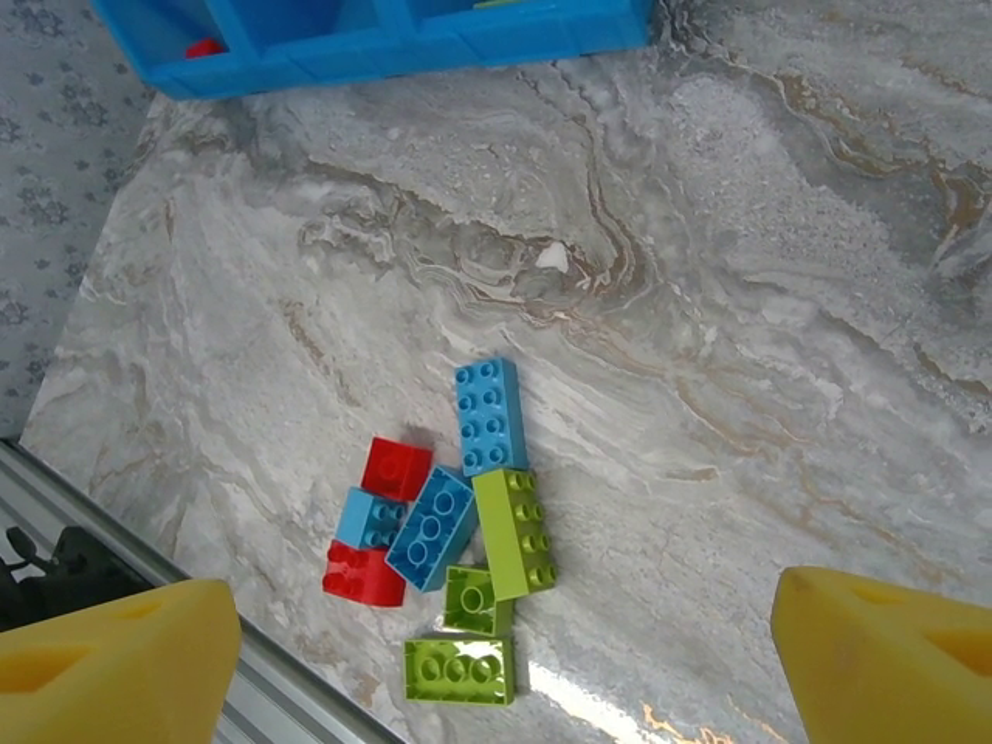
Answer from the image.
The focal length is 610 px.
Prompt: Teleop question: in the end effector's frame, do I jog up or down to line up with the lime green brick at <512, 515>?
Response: down

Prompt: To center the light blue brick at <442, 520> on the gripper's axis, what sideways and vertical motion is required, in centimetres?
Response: left 3.1 centimetres and down 14.6 centimetres

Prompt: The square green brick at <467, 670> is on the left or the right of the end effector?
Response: left

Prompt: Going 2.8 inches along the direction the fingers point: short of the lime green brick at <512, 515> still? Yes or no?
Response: yes

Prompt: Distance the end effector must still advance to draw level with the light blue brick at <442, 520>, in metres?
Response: around 0.201 metres

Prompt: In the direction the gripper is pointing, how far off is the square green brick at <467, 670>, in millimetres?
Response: around 154 millimetres

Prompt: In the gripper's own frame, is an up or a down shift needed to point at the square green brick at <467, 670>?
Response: down

